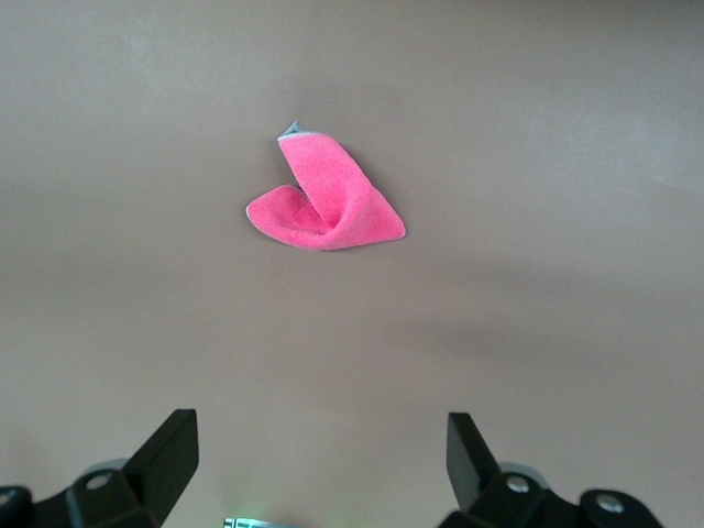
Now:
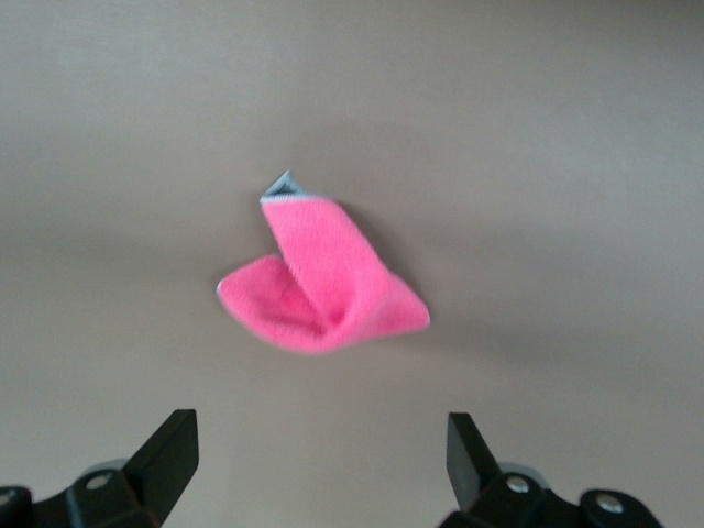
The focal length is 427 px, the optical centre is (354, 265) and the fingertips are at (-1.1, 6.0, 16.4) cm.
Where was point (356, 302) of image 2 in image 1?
[348, 206]
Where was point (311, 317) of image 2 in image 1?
[316, 226]
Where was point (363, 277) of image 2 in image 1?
[352, 187]
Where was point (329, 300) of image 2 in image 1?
[329, 207]
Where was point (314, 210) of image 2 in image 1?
[316, 141]
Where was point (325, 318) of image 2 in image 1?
[326, 221]
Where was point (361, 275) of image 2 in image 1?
[351, 185]
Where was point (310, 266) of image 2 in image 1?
[314, 182]
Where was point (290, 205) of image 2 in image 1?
[299, 138]
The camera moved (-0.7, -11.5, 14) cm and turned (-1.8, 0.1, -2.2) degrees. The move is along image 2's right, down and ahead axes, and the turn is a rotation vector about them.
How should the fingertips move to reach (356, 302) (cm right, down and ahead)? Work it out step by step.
Match in image 1: (348, 206)
Lens distortion: small
With the camera's turn undone = (348, 206) rotated by (1.8, -0.1, 2.2) degrees = (350, 192)
Shift in y = 192 − 302 = -110 px
Pixels from centre = 192 − 265 = -73 px
Depth = (focal length × move down − pixels from centre × move ahead) ÷ shift = (427 × (-11.5) − (-73) × 14) ÷ (-110) = (-4910.5 − (-1022)) ÷ (-110) = -3888.5 ÷ (-110) = 35.4 cm
Right of the camera = (x − centre x) × depth ÷ focal length = (356 − 354) × 35.4 ÷ 427 = 0.2 cm
Down from the camera = (y − centre y) × depth ÷ focal length = (302 − 265) × 35.4 ÷ 427 = 3.1 cm
Offset = (right, down, depth) − fingertips = (0.2, 3.1, 35.4) − (-1.1, 6.0, 16.4) = (1.3, -2.9, 19.0) cm
Is that point where the fingertips would close? no
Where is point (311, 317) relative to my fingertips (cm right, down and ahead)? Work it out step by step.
Match in image 1: (316, 226)
Lens distortion: small
With the camera's turn undone = (316, 226) rotated by (1.8, -0.1, 2.2) degrees = (317, 211)
Shift in y = 211 − 317 = -106 px
Pixels from centre = 211 − 265 = -54 px
Depth = (focal length × move down − pixels from centre × move ahead) ÷ shift = (427 × (-11.5) − (-54) × 14) ÷ (-106) = (-4910.5 − (-756)) ÷ (-106) = -4154.5 ÷ (-106) = 39.2 cm
Right of the camera = (x − centre x) × depth ÷ focal length = (311 − 354) × 39.2 ÷ 427 = -3.9 cm
Down from the camera = (y − centre y) × depth ÷ focal length = (317 − 265) × 39.2 ÷ 427 = 4.8 cm
Offset = (right, down, depth) − fingertips = (-3.9, 4.8, 39.2) − (-1.1, 6.0, 16.4) = (-2.8, -1.2, 22.8) cm
Is that point where the fingertips would close? no
